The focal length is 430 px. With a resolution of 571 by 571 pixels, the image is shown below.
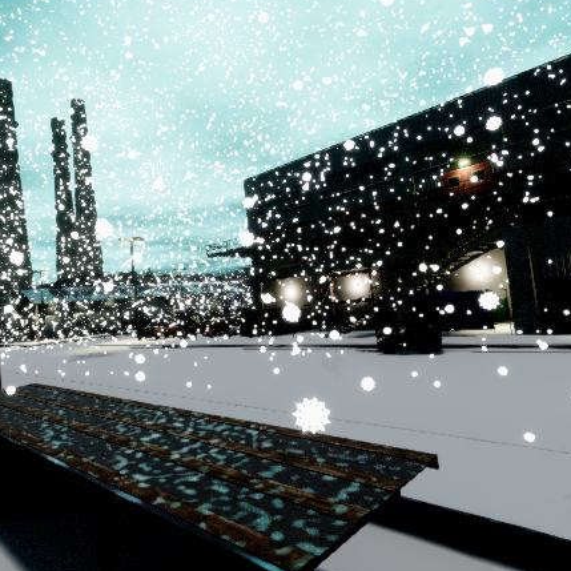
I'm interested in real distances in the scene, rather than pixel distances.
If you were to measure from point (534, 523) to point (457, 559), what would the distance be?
3.05 feet

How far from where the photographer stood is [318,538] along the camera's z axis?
2.77m

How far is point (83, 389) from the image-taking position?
613 inches

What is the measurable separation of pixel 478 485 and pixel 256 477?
3604mm

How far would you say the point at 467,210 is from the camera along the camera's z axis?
29715 millimetres

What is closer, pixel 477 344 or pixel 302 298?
pixel 477 344

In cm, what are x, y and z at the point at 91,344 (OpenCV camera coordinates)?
(-2200, 660, 4613)

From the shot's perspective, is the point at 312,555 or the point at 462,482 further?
the point at 462,482

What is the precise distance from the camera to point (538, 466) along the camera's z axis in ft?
20.7

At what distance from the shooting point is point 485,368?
14.9m

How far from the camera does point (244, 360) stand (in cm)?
2194

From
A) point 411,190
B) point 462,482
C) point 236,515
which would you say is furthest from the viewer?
point 411,190

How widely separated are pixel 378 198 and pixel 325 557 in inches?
1276

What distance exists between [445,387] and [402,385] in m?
1.23

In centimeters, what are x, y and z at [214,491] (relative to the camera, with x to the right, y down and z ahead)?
(-60, 171, 352)

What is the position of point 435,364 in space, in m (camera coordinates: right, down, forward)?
(5.45, 2.90, 16.38)

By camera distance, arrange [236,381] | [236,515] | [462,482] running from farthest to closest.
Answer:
[236,381] → [462,482] → [236,515]

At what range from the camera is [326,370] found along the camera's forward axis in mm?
16851

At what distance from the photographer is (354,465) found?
3905 millimetres

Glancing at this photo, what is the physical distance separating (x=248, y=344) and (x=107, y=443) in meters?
22.4

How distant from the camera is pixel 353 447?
431cm

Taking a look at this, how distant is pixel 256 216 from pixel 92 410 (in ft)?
119
